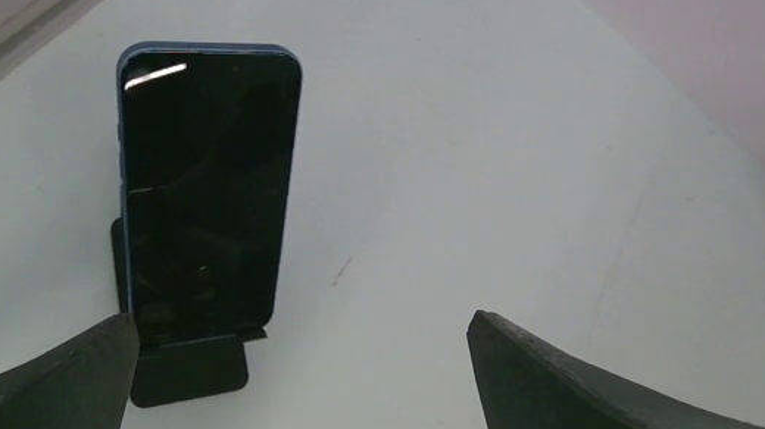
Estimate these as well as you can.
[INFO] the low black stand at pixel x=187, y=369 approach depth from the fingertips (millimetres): 80
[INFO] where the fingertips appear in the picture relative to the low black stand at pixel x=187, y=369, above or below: above
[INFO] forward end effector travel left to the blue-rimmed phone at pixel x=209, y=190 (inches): 3.7
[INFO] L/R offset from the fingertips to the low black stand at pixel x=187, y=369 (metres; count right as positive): -0.070
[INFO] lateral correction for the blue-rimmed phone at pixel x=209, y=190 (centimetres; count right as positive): -4.0
